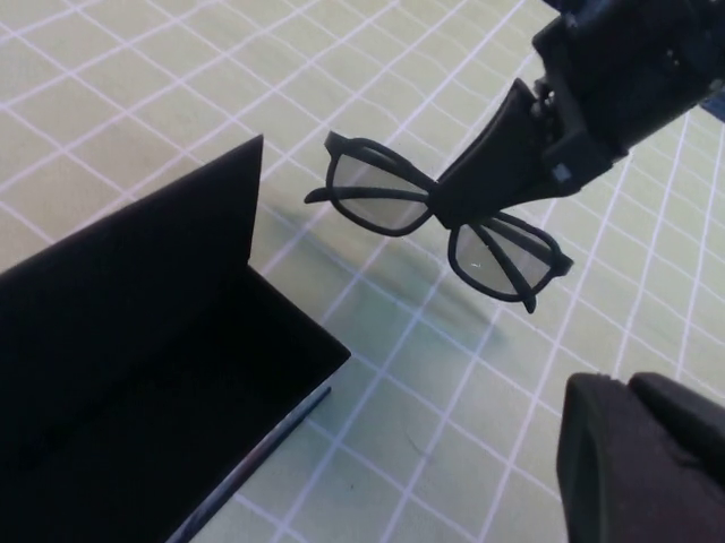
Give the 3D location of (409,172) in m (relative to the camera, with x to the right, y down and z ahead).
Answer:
(0.026, -0.056, 0.350)

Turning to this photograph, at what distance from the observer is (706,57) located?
23.2 centimetres

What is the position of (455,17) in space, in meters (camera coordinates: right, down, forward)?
(0.083, -0.224, 0.586)

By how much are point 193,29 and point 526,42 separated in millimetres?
306

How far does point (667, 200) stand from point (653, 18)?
0.331 metres

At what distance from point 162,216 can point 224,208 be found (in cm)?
3.7

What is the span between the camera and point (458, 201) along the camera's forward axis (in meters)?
0.331

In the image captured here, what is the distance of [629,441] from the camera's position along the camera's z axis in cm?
7.0

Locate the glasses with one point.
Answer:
[478,260]

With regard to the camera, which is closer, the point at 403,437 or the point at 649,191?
the point at 403,437

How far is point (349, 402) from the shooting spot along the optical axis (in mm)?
329

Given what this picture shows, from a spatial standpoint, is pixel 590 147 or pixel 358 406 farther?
pixel 358 406

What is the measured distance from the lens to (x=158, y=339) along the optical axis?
28.4cm

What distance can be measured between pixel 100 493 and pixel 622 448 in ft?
0.769

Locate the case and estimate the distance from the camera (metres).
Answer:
[137, 341], 0.270 metres

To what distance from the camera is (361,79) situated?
48.0 cm

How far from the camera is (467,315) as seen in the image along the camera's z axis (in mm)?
386

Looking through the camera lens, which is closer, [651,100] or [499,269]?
[651,100]

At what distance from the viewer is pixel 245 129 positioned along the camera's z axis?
0.405 meters
